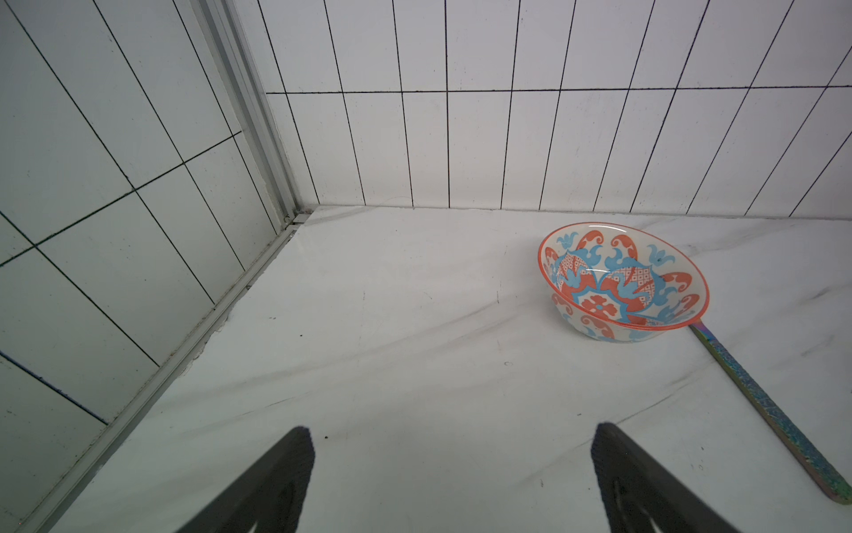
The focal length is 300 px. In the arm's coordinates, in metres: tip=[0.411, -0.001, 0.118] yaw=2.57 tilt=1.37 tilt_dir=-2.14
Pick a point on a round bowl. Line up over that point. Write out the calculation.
Round bowl: pixel (628, 287)
Going straight down, the gripper lands at: (445, 532)
Error right in the image: about 0.169 m
Error up in the image: about 0.159 m
Image right, in the arm's axes = (cos(yaw), sin(yaw)) = (cos(2.57), sin(2.57)) = (-0.841, 0.541)
Image up, in the arm's axes = (-sin(yaw), cos(yaw)) = (-0.541, -0.841)
Move = error right * image right + error up * image up = 0.169 * (-0.841, 0.541) + 0.159 * (-0.541, -0.841) = (-0.228, -0.042) m
Goal = tip + move = (0.411, -0.001) + (-0.228, -0.042) = (0.183, -0.043) m
Distance to move = sqrt((-0.228)^2 + (-0.042)^2) = 0.232 m
Lined up before the move (within 0.02 m)? 0.232 >= 0.02, so no
